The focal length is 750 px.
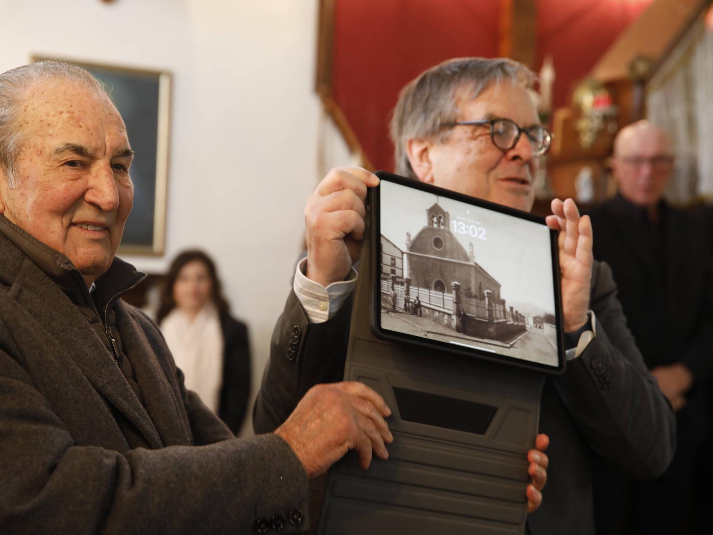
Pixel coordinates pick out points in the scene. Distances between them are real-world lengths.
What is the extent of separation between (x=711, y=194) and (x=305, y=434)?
4.03 meters

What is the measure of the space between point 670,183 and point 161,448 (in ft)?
13.3

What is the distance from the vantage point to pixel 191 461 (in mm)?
1100

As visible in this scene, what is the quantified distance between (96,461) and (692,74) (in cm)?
461

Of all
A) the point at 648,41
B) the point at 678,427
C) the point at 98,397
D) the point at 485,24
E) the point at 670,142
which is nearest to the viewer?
the point at 98,397

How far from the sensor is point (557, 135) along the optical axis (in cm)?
503

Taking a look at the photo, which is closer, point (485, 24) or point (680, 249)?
point (680, 249)

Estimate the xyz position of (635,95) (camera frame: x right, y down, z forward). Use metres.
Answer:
(1.69, -1.04, 4.57)

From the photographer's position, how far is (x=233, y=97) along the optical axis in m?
4.73

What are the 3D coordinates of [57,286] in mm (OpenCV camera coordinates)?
(-490, 32, 1232)

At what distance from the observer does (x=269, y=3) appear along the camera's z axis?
4.84 m

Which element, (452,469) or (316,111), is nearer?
(452,469)

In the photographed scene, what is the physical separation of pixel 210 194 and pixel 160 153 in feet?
1.25

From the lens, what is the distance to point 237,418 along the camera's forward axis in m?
4.14

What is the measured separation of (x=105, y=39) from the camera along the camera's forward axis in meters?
4.44

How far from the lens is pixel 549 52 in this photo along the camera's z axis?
5774 millimetres

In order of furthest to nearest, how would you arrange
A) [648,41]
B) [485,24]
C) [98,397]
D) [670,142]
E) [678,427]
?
[485,24] → [648,41] → [670,142] → [678,427] → [98,397]

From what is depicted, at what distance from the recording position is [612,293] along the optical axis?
1.82m

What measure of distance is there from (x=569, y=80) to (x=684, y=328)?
3.18 meters

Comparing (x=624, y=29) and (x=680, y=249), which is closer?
(x=680, y=249)

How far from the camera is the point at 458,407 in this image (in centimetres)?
133

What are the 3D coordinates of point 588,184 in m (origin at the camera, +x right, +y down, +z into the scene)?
(1.42, -0.51, 4.62)

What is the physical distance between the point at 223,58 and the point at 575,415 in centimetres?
375
